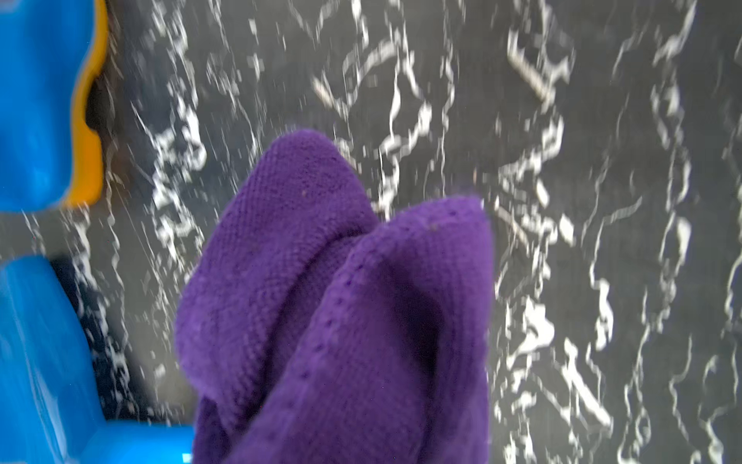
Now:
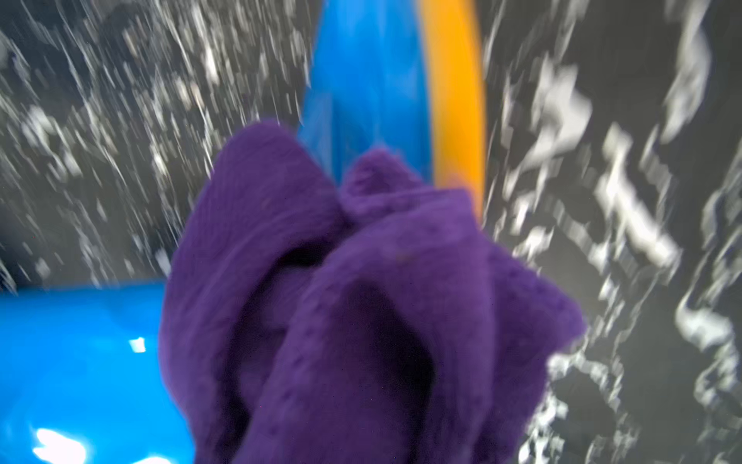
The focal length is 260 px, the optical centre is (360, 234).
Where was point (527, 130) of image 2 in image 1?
[520, 331]
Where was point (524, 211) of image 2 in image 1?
[519, 379]
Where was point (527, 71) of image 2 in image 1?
[518, 302]
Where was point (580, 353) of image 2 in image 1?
out of view
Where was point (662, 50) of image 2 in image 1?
[589, 304]
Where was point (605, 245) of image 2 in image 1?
[569, 408]
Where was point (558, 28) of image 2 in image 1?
[534, 284]
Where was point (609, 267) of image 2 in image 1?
[572, 422]
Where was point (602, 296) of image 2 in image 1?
[570, 441]
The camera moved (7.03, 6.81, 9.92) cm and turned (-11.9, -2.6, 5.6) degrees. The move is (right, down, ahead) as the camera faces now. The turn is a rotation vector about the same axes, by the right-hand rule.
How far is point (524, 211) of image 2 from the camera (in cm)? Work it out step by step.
Match in image 1: (519, 379)
Lens distortion: small, but non-square pixels can throw off triangulation
Depth ≈ 14.3 cm
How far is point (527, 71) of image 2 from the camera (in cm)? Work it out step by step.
Match in image 1: (518, 302)
Lens distortion: small, but non-square pixels can throw off triangulation
Depth ≈ 12.8 cm
